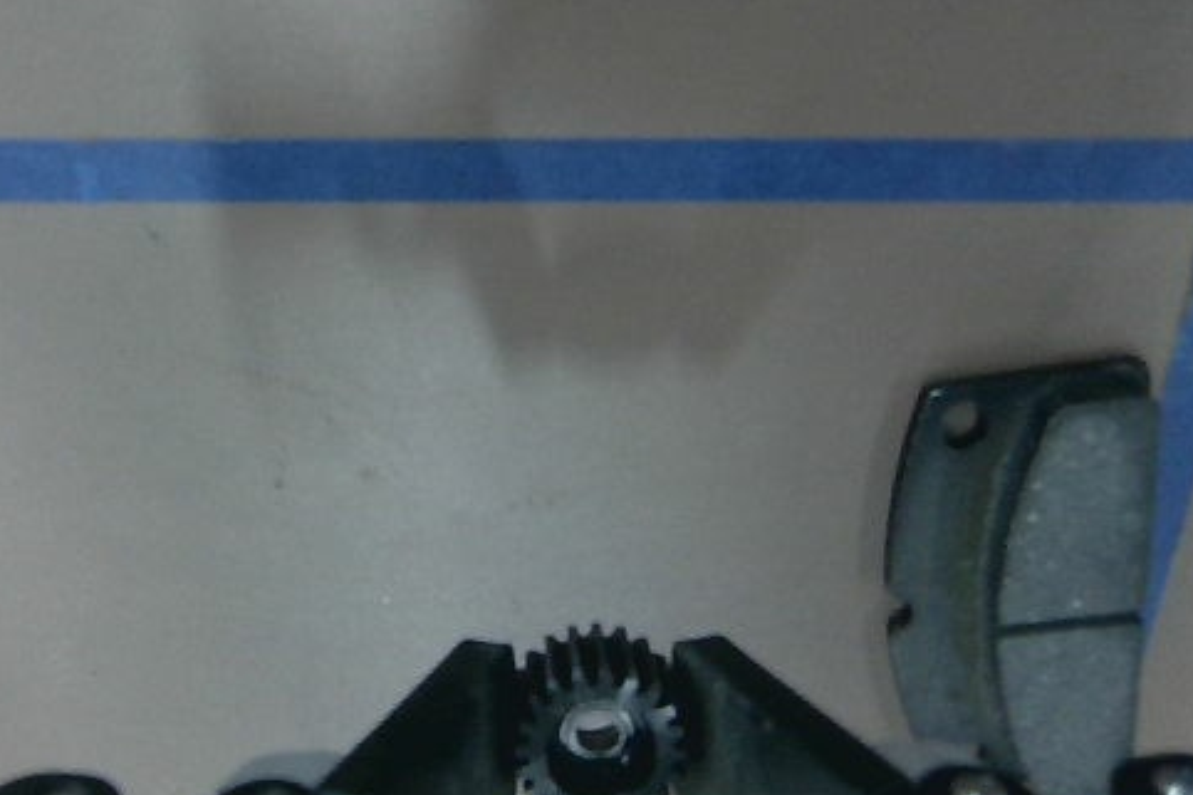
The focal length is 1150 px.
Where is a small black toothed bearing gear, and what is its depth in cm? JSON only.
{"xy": [600, 731], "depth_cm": 13.9}
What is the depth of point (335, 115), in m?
0.167
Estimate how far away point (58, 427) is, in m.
0.190
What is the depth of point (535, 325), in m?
0.181
